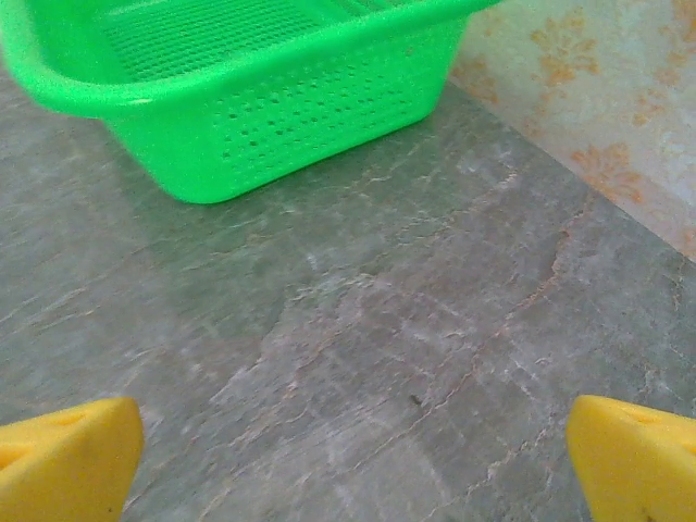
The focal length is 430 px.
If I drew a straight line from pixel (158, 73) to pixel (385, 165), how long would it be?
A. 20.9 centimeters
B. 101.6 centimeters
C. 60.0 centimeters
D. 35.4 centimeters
A
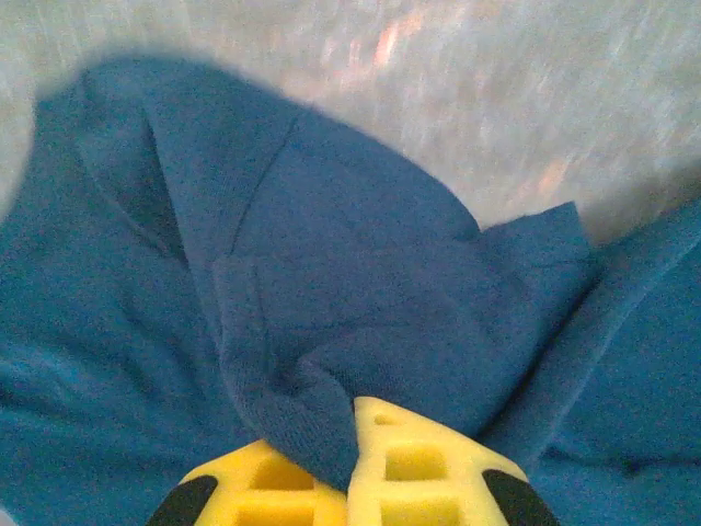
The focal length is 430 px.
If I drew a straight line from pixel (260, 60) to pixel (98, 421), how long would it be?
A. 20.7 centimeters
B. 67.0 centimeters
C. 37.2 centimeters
A
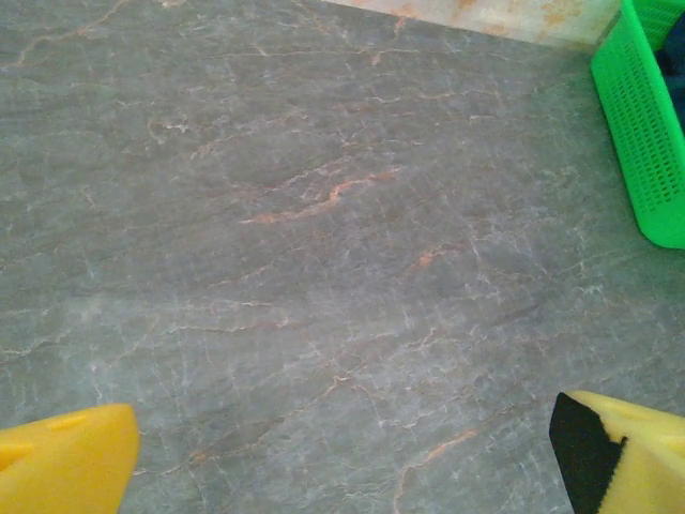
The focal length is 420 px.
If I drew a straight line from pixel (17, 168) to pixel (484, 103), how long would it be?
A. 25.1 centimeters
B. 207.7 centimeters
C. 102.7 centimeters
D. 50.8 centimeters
D
